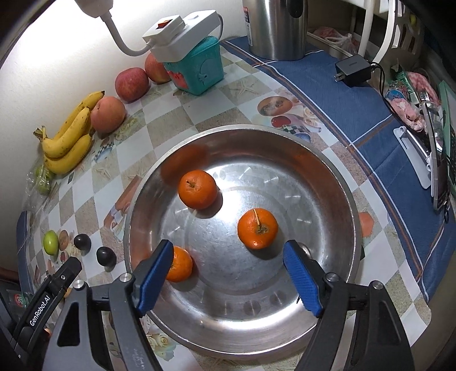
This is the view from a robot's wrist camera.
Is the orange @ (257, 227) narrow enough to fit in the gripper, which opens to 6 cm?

Yes

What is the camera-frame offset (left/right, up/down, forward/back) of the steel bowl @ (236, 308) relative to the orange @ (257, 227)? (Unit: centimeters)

Left: 1.5 cm, down: 8.8 cm and forward: 0.8 cm

